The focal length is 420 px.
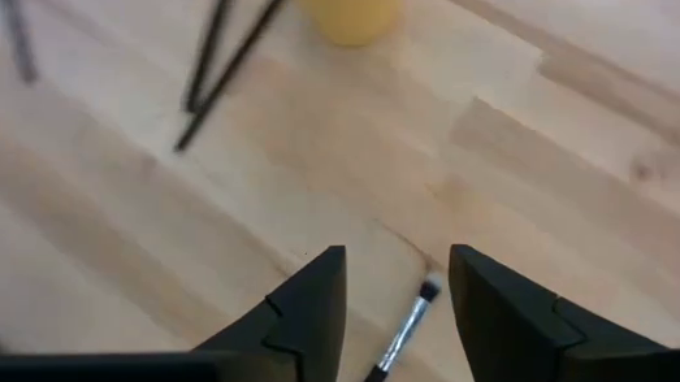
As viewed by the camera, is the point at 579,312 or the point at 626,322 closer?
the point at 579,312

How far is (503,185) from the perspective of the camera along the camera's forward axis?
220 mm

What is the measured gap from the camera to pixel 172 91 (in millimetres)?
269

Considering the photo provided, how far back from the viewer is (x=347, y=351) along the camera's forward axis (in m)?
0.220

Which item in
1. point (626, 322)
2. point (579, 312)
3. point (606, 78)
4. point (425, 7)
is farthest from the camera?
point (425, 7)

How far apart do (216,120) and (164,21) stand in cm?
8.1

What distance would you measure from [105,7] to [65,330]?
0.683 ft

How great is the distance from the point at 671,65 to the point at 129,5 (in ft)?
1.085

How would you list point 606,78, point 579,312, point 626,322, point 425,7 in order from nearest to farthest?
point 579,312 < point 626,322 < point 606,78 < point 425,7

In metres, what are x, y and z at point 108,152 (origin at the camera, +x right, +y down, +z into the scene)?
(-0.143, -0.024, 0.269)

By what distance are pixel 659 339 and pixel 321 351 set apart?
0.203 metres

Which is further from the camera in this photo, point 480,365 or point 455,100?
point 455,100

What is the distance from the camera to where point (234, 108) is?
10.19 inches

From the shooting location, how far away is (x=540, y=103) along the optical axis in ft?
0.734

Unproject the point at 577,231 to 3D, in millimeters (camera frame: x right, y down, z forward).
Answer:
(122, 21, 208)

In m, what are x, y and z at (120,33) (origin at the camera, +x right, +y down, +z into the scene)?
(-0.144, -0.104, 0.285)

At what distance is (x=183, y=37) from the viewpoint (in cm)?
27.5

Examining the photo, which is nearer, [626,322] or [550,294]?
[550,294]

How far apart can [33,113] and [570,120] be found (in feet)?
1.084

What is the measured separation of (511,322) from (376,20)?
198 mm

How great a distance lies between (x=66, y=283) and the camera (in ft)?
0.845

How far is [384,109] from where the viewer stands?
241 millimetres

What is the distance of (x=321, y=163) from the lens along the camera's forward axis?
0.242 metres
